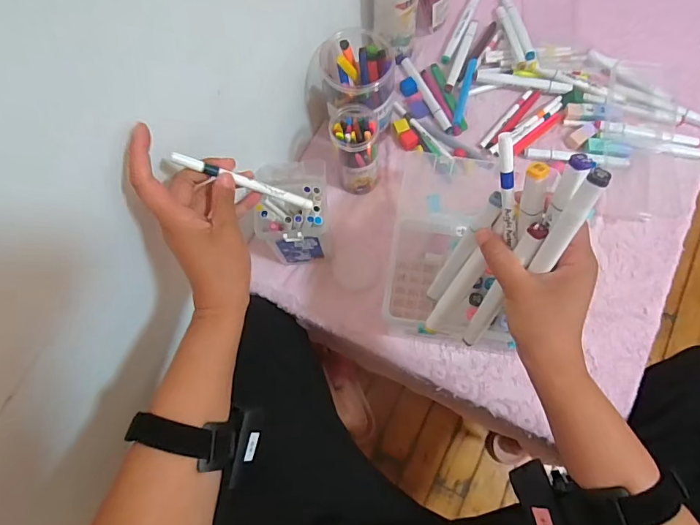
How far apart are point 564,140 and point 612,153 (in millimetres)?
69

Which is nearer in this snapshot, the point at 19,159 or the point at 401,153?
the point at 19,159

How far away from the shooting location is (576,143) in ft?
2.092

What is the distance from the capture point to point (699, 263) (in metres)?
1.080

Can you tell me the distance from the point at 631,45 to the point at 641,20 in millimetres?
58

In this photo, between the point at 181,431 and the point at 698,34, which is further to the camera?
the point at 698,34

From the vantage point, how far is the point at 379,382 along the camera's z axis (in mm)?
1001

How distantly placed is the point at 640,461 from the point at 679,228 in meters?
0.432

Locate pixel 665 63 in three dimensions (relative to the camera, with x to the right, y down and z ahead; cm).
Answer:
(50.7, -32.0, 69.0)

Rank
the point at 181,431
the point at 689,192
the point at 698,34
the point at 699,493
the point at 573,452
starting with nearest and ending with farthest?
1. the point at 573,452
2. the point at 181,431
3. the point at 699,493
4. the point at 689,192
5. the point at 698,34

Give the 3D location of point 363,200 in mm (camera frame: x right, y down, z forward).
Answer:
(20, -92, 648)

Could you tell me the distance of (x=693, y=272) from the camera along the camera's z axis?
106.5cm

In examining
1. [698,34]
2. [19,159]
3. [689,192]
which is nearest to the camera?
[19,159]

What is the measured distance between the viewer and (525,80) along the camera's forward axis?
26.27 inches

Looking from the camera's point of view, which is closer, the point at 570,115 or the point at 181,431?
the point at 181,431

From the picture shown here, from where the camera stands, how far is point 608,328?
1.830 ft

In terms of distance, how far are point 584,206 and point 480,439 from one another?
0.840m

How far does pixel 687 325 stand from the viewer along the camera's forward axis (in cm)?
103.5

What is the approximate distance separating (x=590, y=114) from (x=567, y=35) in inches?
7.38

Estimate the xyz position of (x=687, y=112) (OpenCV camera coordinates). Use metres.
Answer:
(0.509, -0.226, 0.647)

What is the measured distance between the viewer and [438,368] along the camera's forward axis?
1.847 feet

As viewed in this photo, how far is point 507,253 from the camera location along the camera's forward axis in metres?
0.332

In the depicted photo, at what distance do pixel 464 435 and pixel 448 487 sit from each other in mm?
115
